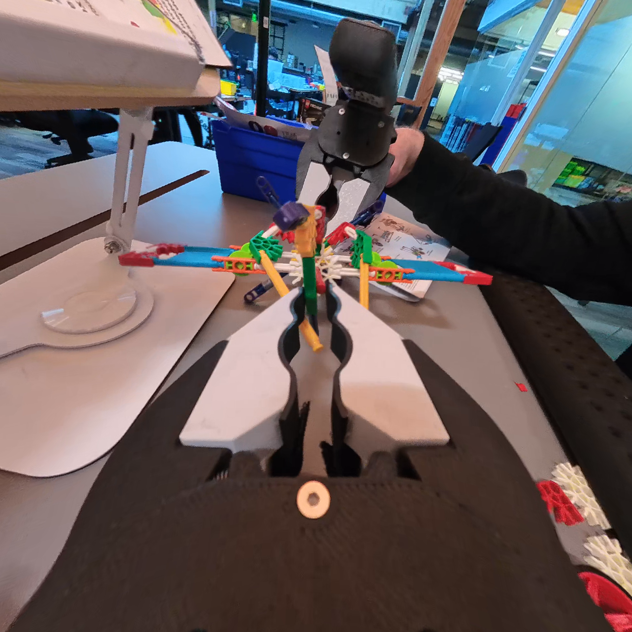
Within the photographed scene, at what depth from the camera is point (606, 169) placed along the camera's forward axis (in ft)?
9.228

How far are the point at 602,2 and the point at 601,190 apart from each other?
176.1 centimetres

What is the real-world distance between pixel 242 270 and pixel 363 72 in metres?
0.162

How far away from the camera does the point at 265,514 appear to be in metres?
0.047

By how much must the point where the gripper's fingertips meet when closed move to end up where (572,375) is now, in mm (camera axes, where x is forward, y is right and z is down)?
(90, 233, 70)

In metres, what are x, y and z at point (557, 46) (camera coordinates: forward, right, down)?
(3.446, 3.138, -3.502)

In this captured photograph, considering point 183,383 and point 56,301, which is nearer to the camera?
point 183,383

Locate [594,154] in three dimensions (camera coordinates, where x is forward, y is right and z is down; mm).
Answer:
(2253, 2368, -1369)

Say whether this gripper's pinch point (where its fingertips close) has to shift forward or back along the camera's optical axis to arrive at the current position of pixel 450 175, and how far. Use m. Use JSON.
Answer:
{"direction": "forward", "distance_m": 0.185}

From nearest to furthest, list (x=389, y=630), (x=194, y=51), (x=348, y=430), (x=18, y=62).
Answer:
(x=389, y=630)
(x=348, y=430)
(x=18, y=62)
(x=194, y=51)

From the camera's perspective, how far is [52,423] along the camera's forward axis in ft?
0.509

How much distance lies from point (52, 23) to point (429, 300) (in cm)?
34.9

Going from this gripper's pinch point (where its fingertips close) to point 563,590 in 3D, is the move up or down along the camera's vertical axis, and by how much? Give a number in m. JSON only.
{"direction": "down", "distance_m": 0.059}

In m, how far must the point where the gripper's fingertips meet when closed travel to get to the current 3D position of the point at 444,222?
0.306

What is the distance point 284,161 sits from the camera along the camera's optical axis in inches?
16.47

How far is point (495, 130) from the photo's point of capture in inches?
65.91

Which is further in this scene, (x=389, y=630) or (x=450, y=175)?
(x=450, y=175)

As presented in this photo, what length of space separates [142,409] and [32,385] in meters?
0.070

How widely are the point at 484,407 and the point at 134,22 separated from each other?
372 mm

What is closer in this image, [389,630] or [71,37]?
[389,630]

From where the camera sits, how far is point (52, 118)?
5.851 ft

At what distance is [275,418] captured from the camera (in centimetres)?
6.8

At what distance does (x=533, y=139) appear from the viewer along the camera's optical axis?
3.118 m

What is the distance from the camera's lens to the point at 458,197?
0.346 meters

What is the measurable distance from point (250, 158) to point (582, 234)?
472 millimetres

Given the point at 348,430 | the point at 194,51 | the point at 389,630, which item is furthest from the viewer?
the point at 194,51

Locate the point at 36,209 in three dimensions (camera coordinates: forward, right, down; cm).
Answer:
(32.2, -34.0, -12.9)
